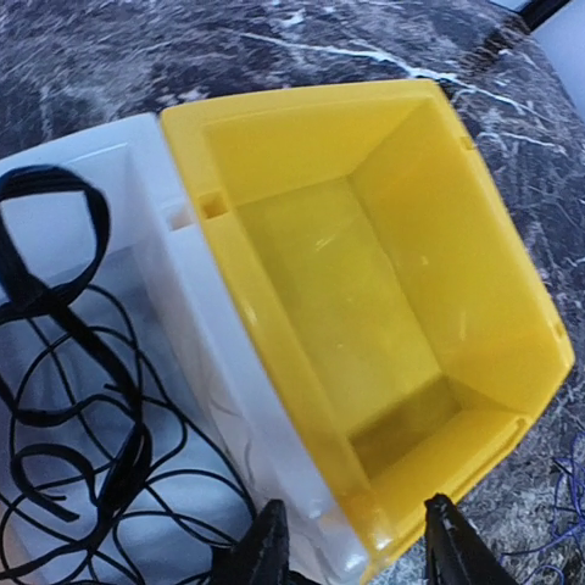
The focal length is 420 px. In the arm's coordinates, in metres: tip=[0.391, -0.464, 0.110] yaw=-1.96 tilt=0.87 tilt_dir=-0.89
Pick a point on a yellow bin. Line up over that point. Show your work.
Yellow bin: pixel (396, 307)
Where the gripper would land: (340, 509)
Gap right in the image ≈ 0.070 m
Gap up in the image ≈ 0.083 m
Image right, in the arm's axes = (cos(yaw), sin(yaw)) = (cos(-1.96), sin(-1.96)) = (-0.379, -0.925)
Image up, in the arm's axes = (-sin(yaw), cos(yaw)) = (0.925, -0.379)
Move = gap right × image right + gap up × image up = 0.070 × (-0.379, -0.925) + 0.083 × (0.925, -0.379) = (0.050, -0.096) m
Target = tip + move = (0.391, -0.464) + (0.050, -0.096) = (0.441, -0.560) m
Distance to move = √(0.050² + (-0.096)²) = 0.108 m
Lined up already (within 0.02 m)? 0.108 ≥ 0.02, so no
